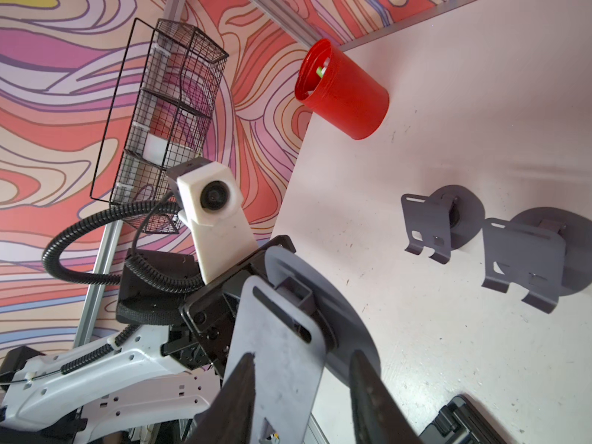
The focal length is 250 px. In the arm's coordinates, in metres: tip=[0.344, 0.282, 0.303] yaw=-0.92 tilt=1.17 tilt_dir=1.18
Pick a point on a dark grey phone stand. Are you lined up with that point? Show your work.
Dark grey phone stand: at (444, 217)
Going straight down, the gripper lands at: (325, 365)
Error right in the picture ≈ -0.013 m (measured parallel to the ground, though from here the point appears right of the landing spot)
Error up in the picture ≈ 0.142 m
Picture right, in the arm's axes = (cos(yaw), sin(yaw)) = (cos(-0.92), sin(-0.92)) = (0.606, -0.796)
Picture up, in the arm's axes = (-sin(yaw), cos(yaw)) = (0.796, 0.606)
Move = error right · picture right + error up · picture up = -0.013 · (0.606, -0.796) + 0.142 · (0.796, 0.606) = (0.105, 0.096) m
New position = tip + move = (0.344, 0.282) + (0.105, 0.096) = (0.449, 0.378) m
Length of the move = √(0.105² + 0.096²) = 0.142 m
Lined up (within 0.02 m)? 0.142 ≥ 0.02, so no
